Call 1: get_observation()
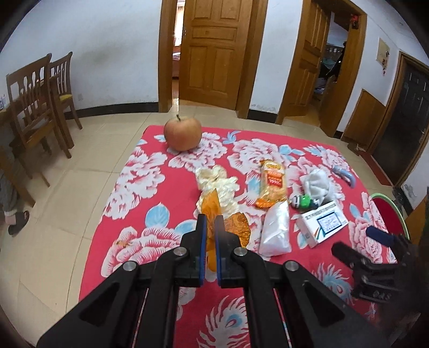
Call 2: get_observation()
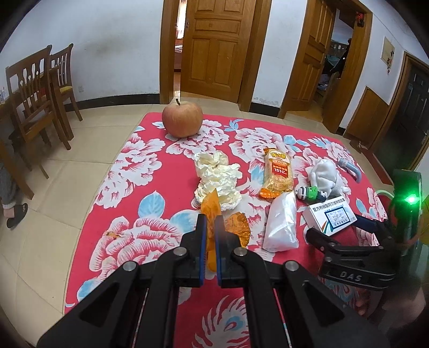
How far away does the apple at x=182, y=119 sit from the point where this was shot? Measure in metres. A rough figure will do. around 0.25 meters
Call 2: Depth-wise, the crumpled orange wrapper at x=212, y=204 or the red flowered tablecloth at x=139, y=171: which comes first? the crumpled orange wrapper
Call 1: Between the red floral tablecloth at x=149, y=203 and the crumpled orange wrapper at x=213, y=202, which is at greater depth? the red floral tablecloth
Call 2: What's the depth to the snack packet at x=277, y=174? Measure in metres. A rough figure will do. around 0.21 meters
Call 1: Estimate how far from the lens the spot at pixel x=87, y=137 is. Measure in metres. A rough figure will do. around 1.28 meters
